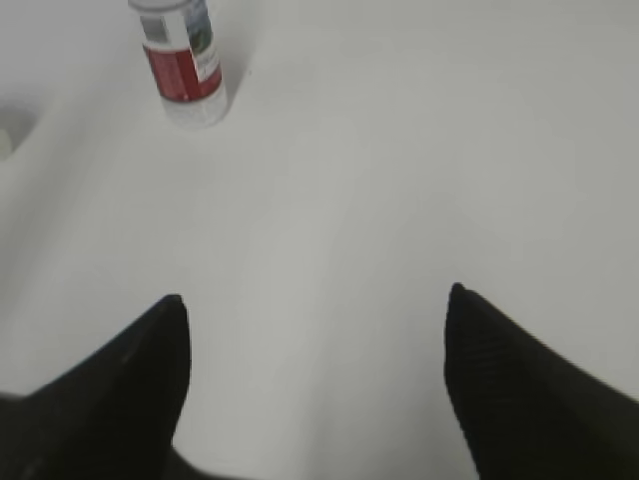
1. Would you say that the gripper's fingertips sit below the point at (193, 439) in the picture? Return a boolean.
False.
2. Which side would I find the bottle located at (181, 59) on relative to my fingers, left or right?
Pretty sure it's left.
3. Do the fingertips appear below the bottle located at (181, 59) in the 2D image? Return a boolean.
True.
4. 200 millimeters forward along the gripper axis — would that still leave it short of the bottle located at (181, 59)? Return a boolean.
True
